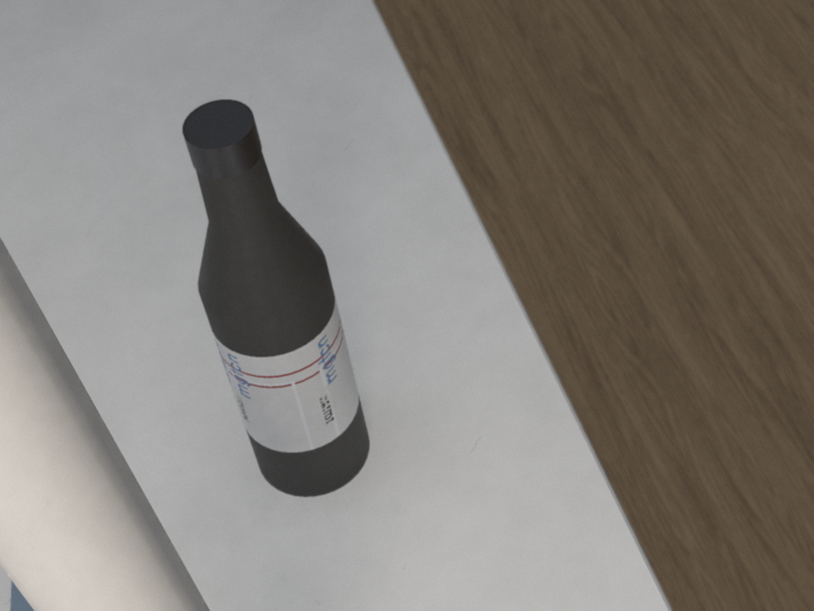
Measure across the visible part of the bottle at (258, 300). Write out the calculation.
Physical span ≈ 5.8 cm
Edges: (208, 317), (330, 277)
Span in pixels = √((330 − 208)² + (317 − 277)²) = 128 px
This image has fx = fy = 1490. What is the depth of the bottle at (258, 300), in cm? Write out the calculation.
Depth = focal length × physical span ÷ span in pixels = 1490 × 5.8 ÷ 128 = 67.5 cm
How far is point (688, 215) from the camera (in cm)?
209.3
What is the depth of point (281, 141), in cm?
94.5
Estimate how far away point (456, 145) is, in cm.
224.4
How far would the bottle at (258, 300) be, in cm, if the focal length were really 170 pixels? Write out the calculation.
Depth = focal length × physical span ÷ span in pixels = 170 × 5.8 ÷ 128 = 7.7 cm
